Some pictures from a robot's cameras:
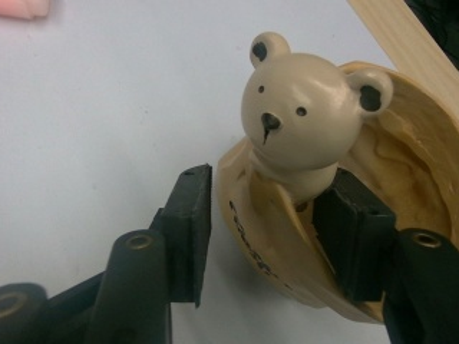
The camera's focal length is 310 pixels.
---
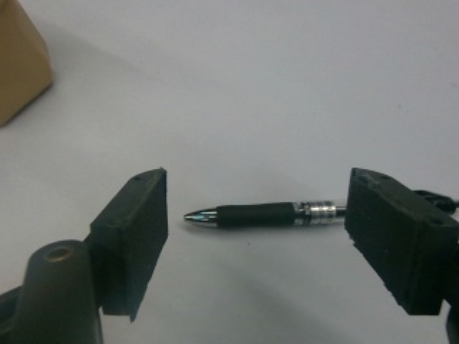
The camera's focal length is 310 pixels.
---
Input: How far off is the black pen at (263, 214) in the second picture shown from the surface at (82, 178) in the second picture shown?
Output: 3.9 inches
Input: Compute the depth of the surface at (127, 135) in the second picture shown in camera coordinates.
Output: Approximately 7.3 inches.
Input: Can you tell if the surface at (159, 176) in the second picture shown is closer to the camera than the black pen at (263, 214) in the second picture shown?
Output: Yes.
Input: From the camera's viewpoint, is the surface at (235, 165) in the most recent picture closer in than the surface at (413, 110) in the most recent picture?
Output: Yes.
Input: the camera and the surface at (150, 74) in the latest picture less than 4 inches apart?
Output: No.
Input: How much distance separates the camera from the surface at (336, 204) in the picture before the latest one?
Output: 3.2 inches.
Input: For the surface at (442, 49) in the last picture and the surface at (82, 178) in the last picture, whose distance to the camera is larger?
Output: It would be the surface at (442, 49) in the last picture.
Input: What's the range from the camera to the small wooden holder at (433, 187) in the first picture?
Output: Approximately 3.8 inches.
